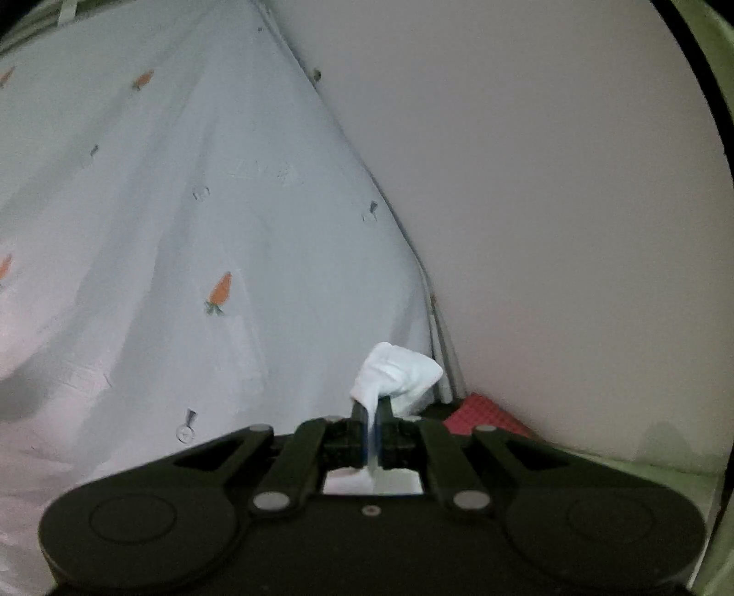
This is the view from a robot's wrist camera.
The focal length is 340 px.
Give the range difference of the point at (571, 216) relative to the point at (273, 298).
-14.6 cm
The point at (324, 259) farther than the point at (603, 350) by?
16.6 cm
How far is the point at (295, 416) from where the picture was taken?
49.8 cm
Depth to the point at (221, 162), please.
52.0 cm
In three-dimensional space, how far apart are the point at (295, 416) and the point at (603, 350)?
46.1 cm
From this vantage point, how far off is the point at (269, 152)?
56.2 cm
